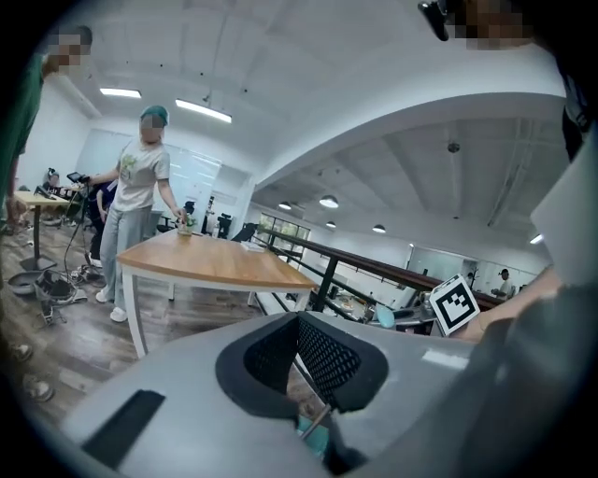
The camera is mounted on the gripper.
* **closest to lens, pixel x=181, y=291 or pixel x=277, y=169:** pixel x=181, y=291
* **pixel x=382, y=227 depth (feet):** 17
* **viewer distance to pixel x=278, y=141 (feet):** 11
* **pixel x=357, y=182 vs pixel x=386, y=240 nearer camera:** pixel x=357, y=182
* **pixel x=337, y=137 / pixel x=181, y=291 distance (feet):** 8
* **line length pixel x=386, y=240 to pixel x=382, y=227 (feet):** 4
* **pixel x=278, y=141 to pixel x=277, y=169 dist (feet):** 4
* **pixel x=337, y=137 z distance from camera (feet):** 4
